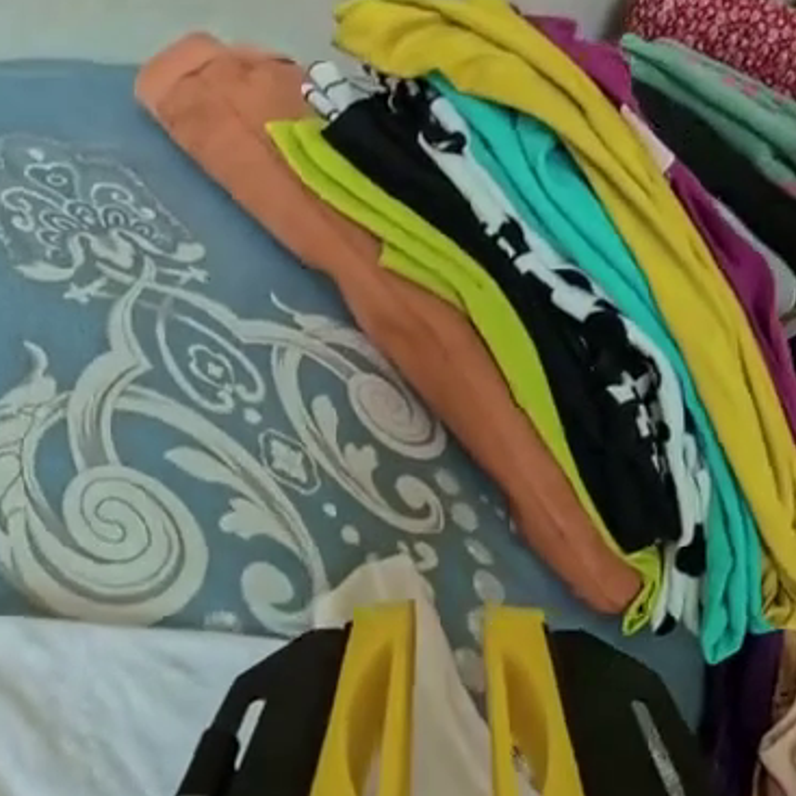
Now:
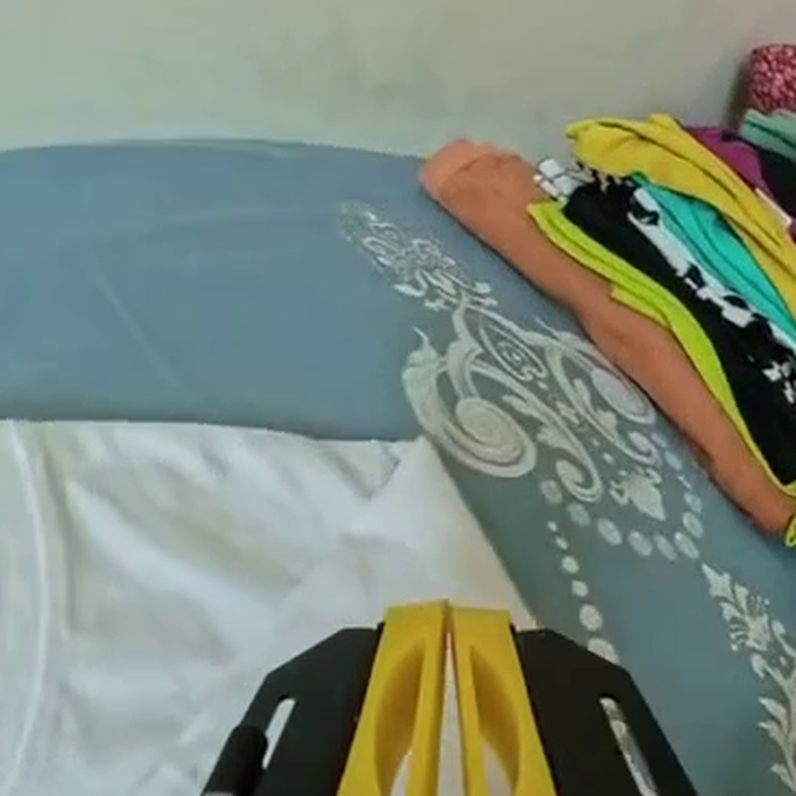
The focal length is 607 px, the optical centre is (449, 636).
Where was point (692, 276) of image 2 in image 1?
[510, 236]
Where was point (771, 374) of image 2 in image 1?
[618, 392]
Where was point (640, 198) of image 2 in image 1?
[440, 113]
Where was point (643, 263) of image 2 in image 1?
[435, 213]
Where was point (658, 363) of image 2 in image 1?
[451, 364]
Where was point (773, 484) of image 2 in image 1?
[609, 551]
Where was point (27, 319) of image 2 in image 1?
out of view
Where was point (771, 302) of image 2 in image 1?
[628, 284]
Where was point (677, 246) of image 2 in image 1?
[490, 188]
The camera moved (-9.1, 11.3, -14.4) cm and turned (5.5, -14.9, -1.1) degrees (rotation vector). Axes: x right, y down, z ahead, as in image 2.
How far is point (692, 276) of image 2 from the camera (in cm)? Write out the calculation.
Same point in image 1: (510, 236)
Lens distortion: too large to triangulate
Estimated depth ≈ 42.8 cm
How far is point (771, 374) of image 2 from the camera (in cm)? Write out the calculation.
Same point in image 1: (618, 392)
Lens distortion: too large to triangulate
Estimated depth ≈ 43.3 cm
